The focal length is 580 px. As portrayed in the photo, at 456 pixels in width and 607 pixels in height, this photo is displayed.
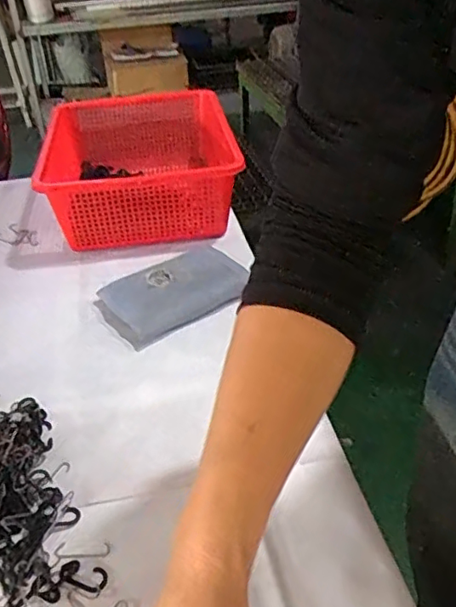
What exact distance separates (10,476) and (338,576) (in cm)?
27.1

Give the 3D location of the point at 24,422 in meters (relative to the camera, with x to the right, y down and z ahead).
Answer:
(-0.190, 0.111, 0.530)

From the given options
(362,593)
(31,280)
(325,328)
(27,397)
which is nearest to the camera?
(325,328)

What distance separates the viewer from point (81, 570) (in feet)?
1.39

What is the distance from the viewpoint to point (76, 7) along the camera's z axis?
2514 mm

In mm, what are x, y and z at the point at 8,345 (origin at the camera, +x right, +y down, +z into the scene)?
(-248, 48, 646)

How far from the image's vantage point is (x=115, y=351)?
2.083 feet

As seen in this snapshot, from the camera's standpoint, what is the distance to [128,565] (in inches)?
16.80

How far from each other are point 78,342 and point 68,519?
23.2 cm

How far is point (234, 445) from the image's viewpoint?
0.30 metres

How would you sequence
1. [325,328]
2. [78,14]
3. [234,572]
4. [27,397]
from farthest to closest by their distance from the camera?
[78,14], [27,397], [325,328], [234,572]

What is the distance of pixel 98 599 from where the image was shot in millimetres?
408

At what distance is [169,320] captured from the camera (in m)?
0.64

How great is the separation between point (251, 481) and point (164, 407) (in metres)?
0.28

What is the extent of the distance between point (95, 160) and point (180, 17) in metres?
1.98

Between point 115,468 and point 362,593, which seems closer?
point 362,593

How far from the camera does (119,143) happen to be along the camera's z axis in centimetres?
104.7

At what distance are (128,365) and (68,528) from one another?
0.20 meters

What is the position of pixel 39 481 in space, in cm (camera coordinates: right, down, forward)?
(-16.0, 15.1, 48.3)

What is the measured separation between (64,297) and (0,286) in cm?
9.6

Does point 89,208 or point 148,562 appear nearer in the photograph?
point 148,562

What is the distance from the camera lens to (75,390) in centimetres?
58.2

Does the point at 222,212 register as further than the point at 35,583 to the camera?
Yes
